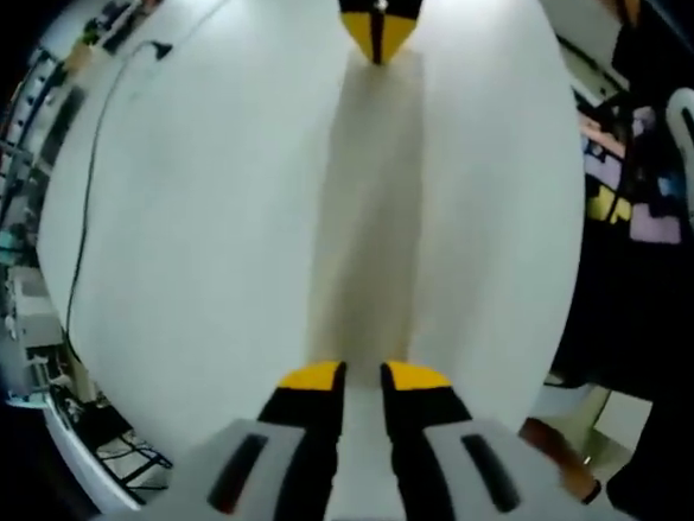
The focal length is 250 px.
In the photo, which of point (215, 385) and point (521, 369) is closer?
point (521, 369)

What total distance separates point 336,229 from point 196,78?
26.4cm

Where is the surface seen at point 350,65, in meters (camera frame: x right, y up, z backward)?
(-0.001, 0.168, -0.166)

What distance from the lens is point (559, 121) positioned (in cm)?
14.3

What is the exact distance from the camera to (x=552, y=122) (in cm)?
14.4

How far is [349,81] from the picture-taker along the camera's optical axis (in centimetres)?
16.2

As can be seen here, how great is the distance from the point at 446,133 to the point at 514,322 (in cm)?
14.6

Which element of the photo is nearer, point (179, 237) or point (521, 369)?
point (521, 369)

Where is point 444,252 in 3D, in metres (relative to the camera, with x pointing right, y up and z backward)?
(0.062, 0.005, -0.151)

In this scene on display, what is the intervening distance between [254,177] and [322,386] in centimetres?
14.9

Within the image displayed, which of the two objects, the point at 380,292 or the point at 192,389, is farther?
the point at 192,389

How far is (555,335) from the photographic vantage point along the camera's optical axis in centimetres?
13.6

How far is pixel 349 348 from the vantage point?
14.2 cm

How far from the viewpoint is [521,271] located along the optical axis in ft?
0.471

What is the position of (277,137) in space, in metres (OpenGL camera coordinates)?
(-0.056, 0.094, -0.170)

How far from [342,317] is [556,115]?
0.270 m

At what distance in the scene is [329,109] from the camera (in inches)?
6.55

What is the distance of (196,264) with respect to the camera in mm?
170

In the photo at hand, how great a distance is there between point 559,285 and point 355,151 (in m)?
0.184

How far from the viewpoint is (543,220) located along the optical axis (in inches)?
5.63

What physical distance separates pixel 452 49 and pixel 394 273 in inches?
8.93
